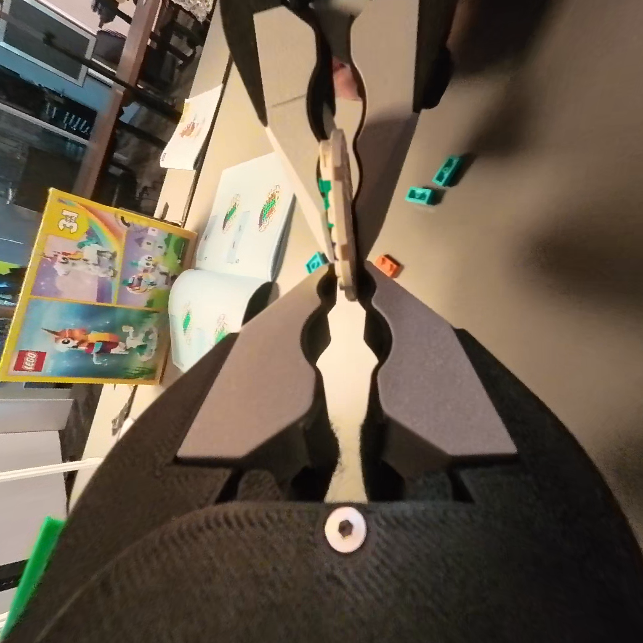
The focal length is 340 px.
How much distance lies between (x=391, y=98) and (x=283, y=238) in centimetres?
17.9

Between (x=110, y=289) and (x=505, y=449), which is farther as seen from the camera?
(x=110, y=289)

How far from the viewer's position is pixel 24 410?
4.44 metres

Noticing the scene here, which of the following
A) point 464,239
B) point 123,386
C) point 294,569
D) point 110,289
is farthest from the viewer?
point 123,386

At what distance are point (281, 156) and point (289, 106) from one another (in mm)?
19

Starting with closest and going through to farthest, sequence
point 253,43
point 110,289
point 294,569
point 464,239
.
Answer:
point 294,569
point 253,43
point 464,239
point 110,289

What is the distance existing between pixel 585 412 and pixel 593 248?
0.06m

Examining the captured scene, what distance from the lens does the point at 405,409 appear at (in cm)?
7.3

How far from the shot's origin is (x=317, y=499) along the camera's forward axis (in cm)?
20.9

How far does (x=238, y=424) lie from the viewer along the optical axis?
7.3 cm

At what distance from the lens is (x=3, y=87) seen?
4.64 meters

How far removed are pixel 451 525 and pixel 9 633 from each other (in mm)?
60

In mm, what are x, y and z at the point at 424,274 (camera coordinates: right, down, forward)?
(57, -27, 179)

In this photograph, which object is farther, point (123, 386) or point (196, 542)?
point (123, 386)

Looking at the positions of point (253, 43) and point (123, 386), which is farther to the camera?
point (123, 386)

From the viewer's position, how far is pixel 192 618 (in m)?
0.05

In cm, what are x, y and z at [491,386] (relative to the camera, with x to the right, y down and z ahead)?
(4.0, 1.5, 7.7)

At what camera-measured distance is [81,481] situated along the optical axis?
0.63m

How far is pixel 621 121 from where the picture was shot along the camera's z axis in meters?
0.12

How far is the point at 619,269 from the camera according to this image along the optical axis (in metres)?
0.12

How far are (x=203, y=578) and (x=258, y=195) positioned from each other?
332 millimetres

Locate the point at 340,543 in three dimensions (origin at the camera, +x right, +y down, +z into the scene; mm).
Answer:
(3, 32, 52)
